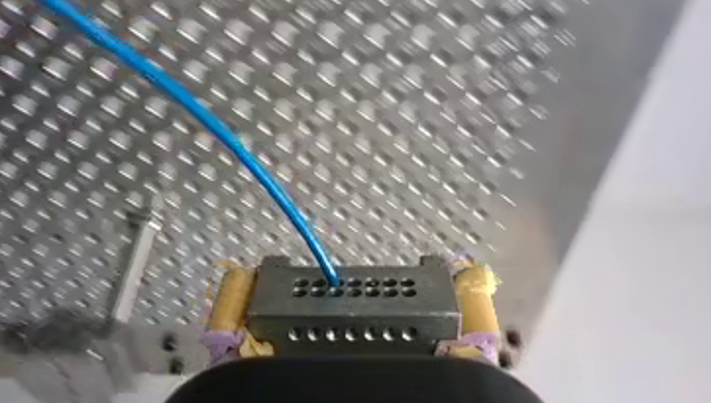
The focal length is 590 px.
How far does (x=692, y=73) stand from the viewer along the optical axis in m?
0.28

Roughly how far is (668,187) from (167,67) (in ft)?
0.91

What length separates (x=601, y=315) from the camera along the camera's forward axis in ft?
1.36

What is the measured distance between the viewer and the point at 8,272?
348 millimetres

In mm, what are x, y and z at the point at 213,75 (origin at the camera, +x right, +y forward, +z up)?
(-64, 267, 57)

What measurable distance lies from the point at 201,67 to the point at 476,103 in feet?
0.42

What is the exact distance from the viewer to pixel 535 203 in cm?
33.2

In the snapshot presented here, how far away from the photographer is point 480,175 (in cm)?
31.7

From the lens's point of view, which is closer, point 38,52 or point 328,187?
point 38,52

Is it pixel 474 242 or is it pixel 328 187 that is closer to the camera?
pixel 328 187

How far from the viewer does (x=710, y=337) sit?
0.44 metres

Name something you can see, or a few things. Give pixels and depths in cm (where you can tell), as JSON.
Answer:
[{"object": "blue cable", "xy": [195, 111]}, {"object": "connector", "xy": [362, 323]}, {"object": "perforated table", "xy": [401, 71], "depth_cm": 27.0}]

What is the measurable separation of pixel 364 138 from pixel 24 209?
0.609 ft

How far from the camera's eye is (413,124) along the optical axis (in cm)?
29.1

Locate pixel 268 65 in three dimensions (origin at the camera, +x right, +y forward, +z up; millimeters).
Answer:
(-39, 265, 61)

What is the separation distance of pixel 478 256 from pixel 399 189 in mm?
77

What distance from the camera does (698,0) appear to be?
0.26 meters

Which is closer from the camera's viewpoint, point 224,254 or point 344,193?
point 344,193
